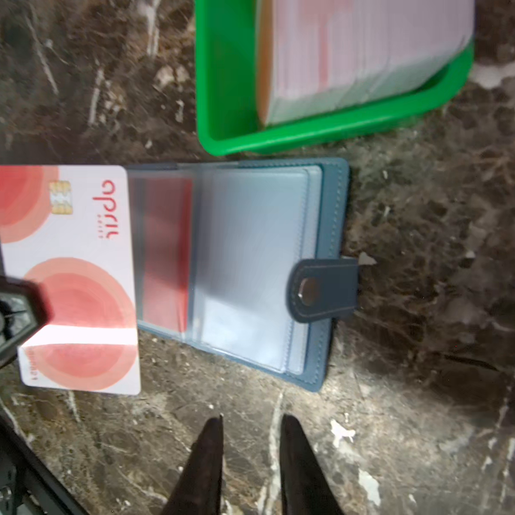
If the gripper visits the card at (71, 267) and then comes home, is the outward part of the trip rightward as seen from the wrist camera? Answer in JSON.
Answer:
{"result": "no"}
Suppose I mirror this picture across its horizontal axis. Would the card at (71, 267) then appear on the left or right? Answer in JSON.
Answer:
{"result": "left"}
